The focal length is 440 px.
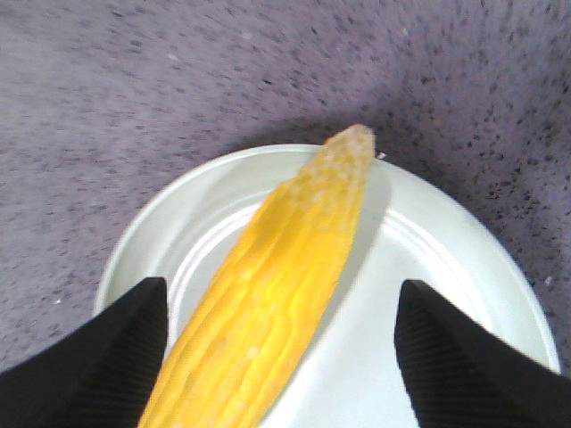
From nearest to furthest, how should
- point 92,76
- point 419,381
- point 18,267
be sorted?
1. point 419,381
2. point 92,76
3. point 18,267

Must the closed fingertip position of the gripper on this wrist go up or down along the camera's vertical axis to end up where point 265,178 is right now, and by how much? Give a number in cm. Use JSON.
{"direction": "up", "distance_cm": 3.9}

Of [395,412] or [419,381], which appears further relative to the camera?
[395,412]

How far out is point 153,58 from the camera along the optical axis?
219 millimetres

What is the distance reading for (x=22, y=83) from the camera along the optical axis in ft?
0.801

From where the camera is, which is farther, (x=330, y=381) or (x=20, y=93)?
(x=20, y=93)

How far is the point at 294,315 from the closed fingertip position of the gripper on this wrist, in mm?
40

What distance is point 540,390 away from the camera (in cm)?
7.0

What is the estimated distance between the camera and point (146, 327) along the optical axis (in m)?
0.101

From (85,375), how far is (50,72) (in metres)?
0.213

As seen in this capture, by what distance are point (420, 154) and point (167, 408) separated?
0.139 m

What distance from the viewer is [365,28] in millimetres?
189

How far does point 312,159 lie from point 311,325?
62 mm

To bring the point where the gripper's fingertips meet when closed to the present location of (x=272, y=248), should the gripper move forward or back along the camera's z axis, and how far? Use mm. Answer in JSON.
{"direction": "forward", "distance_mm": 33}

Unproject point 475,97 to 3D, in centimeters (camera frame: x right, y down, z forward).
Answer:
(7.7, -4.1, 17.9)

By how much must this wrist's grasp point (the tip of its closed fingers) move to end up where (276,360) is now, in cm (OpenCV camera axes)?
(-0.3, 2.9, 4.1)

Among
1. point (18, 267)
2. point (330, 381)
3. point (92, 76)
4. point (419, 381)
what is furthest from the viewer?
point (18, 267)

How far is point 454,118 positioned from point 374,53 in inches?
1.70

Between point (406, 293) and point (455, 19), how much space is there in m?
0.122

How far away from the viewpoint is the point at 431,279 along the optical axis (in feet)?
0.599

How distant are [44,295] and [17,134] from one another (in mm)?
92

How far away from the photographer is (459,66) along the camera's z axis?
0.180m

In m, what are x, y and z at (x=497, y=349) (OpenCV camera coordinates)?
(0.040, 0.029, 0.084)

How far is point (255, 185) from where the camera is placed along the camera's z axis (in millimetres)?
194

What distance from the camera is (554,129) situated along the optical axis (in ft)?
0.568

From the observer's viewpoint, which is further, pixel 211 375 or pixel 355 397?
pixel 355 397

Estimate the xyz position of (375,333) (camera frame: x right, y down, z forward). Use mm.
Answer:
(39, 59, 194)
